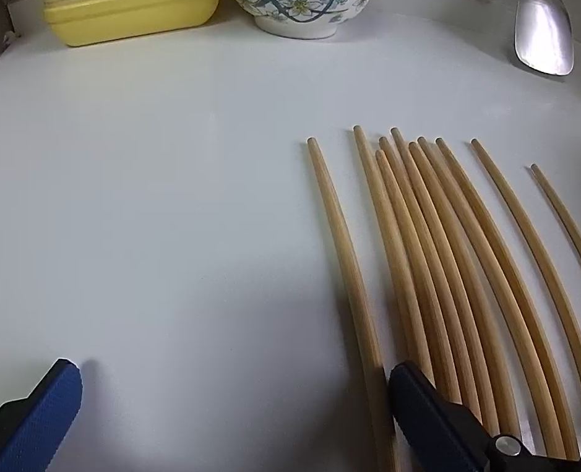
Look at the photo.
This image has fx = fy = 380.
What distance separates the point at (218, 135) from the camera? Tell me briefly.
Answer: About 18.1 cm from the camera.
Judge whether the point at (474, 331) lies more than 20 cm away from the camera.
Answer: no
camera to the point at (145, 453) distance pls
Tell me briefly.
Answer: Maybe 9.3 cm.
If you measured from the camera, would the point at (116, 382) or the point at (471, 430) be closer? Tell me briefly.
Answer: I'd say the point at (471, 430).
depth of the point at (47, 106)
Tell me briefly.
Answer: Its depth is about 18.9 cm.
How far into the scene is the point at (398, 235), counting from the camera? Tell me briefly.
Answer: It's 15.3 cm away.
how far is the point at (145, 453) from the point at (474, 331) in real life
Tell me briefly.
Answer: Somewhere around 12.1 cm.
